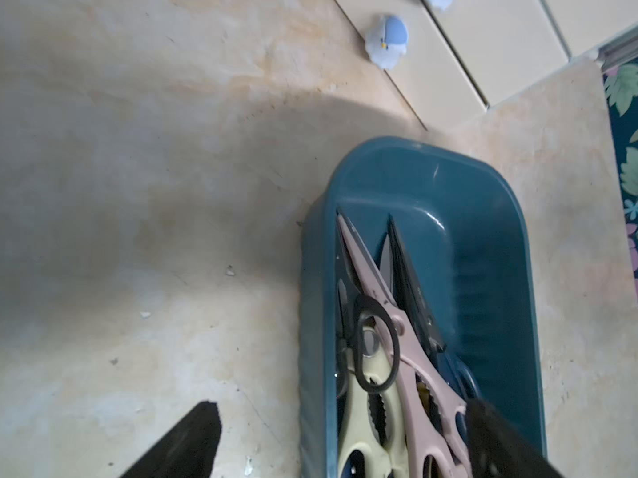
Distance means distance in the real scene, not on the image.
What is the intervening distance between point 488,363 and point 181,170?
9.41 inches

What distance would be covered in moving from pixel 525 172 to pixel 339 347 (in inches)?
11.93

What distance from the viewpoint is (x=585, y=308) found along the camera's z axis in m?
0.346

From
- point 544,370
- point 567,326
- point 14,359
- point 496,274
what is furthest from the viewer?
point 567,326

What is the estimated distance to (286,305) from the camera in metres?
0.188

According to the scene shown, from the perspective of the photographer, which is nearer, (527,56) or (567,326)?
(527,56)

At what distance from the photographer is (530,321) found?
188mm

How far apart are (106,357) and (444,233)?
0.233 metres

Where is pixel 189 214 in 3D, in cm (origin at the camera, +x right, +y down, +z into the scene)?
(-7.1, -1.2, 17.4)

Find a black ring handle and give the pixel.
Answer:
(375, 343)

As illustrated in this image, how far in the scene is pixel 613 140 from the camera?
1.594 ft

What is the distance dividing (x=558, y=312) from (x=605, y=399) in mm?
146

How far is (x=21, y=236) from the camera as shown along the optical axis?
145 mm

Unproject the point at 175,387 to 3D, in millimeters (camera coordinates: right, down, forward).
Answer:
(-72, 71, 159)

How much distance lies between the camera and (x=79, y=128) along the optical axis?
0.525ft

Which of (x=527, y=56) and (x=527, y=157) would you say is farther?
(x=527, y=157)

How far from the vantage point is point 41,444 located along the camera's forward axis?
137 mm

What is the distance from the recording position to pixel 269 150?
0.198 m
